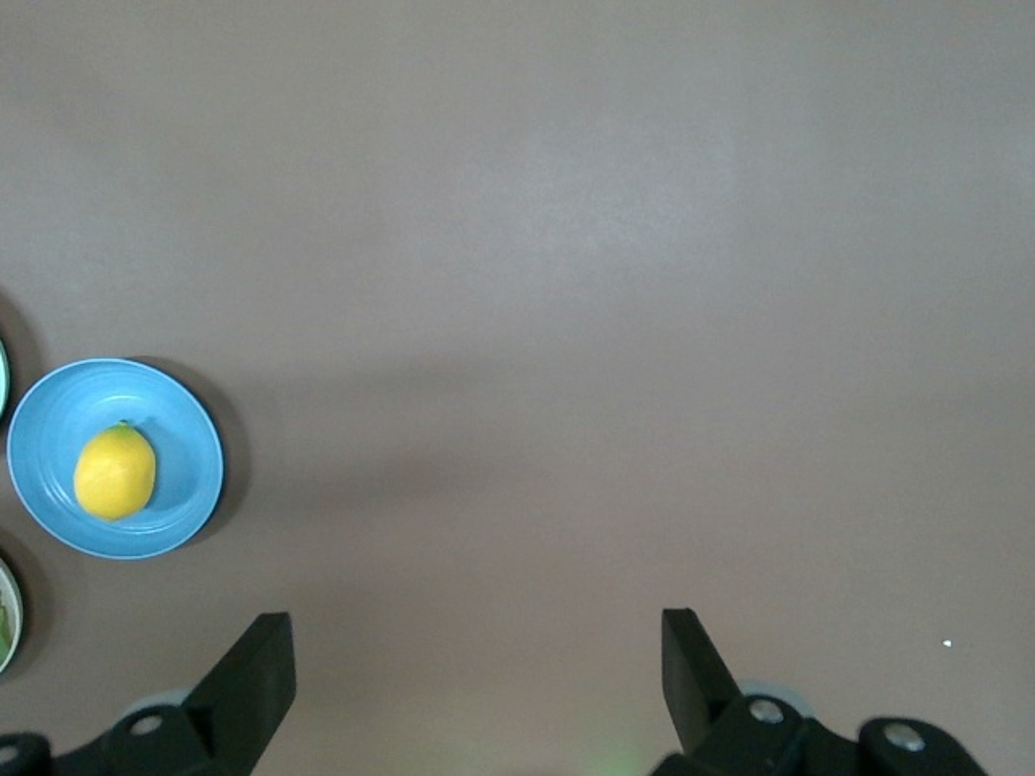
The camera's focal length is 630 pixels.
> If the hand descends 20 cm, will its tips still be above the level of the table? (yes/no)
Yes.
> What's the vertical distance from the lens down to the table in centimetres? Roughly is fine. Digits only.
60
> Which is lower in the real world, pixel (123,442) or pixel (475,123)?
pixel (475,123)
